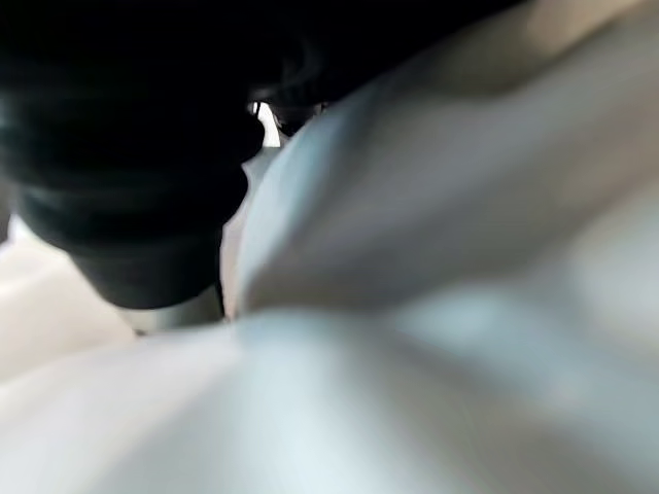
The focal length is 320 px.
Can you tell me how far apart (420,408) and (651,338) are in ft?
0.222

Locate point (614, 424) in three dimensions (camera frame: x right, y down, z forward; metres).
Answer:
(0.080, 0.043, 0.085)

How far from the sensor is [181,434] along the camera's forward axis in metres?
0.113

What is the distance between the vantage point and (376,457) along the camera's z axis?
0.298 feet

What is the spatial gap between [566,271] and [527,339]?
0.089ft

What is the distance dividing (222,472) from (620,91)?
0.194 metres

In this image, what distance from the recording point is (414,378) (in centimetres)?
10.4

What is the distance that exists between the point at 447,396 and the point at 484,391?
12 millimetres

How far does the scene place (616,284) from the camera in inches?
3.90

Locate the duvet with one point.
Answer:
[432, 309]

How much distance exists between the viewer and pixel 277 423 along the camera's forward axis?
0.107m

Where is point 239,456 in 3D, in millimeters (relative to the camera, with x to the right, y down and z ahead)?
(-23, 61, 102)

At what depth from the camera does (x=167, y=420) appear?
0.119 metres

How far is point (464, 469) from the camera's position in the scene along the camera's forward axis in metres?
0.083

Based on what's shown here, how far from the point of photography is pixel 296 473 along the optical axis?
0.309 ft
